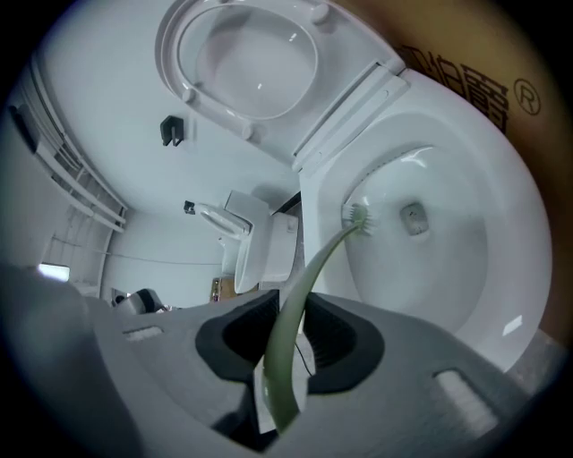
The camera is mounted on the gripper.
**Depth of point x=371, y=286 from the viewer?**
roughly 25 cm

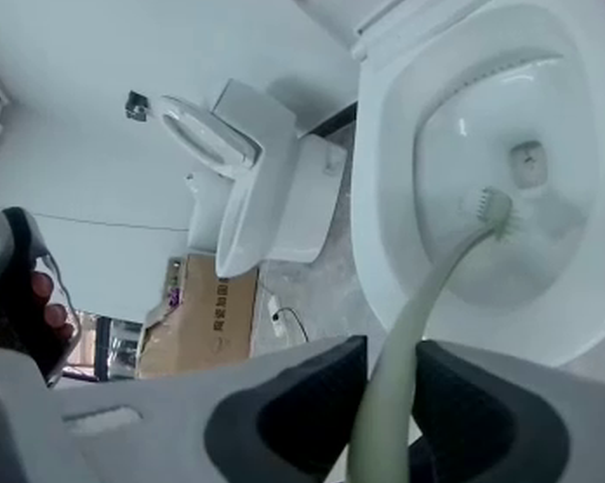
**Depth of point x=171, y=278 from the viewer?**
roughly 211 cm

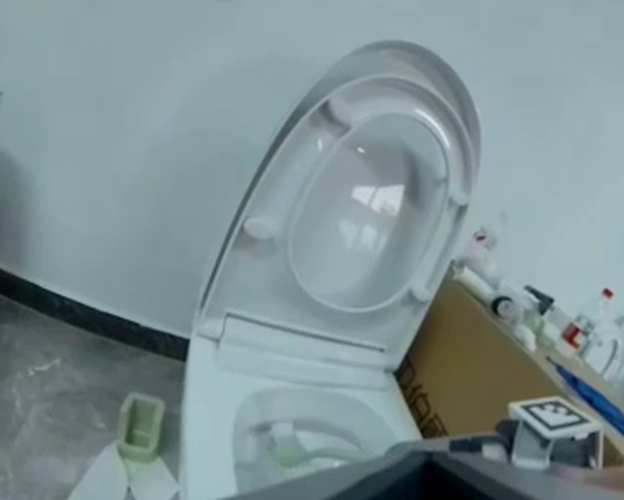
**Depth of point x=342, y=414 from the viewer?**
roughly 46 cm

